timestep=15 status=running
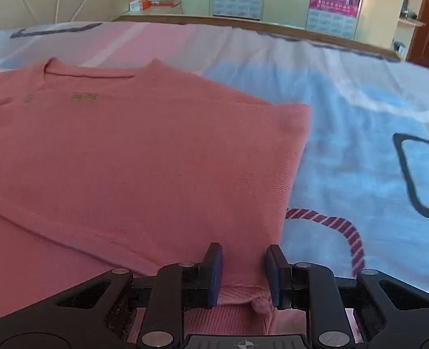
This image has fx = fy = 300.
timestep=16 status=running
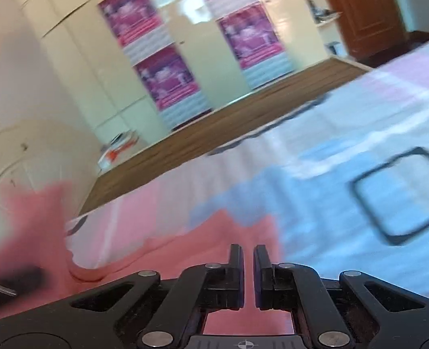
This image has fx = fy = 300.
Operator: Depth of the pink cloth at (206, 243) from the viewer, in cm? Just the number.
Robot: 36.2
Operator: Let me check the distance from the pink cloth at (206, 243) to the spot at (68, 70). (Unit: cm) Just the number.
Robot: 250.4
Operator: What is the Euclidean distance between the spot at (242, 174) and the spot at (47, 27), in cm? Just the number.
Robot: 254.4
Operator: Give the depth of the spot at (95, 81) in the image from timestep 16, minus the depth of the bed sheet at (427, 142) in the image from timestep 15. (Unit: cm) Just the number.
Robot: 210.4
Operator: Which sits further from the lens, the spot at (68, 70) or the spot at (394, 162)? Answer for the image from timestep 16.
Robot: spot at (68, 70)
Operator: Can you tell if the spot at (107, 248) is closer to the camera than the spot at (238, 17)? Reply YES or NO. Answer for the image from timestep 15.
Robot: YES.
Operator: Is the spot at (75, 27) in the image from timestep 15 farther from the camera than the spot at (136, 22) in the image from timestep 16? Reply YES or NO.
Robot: NO.
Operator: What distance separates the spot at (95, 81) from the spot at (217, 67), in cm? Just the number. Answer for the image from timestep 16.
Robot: 104.9
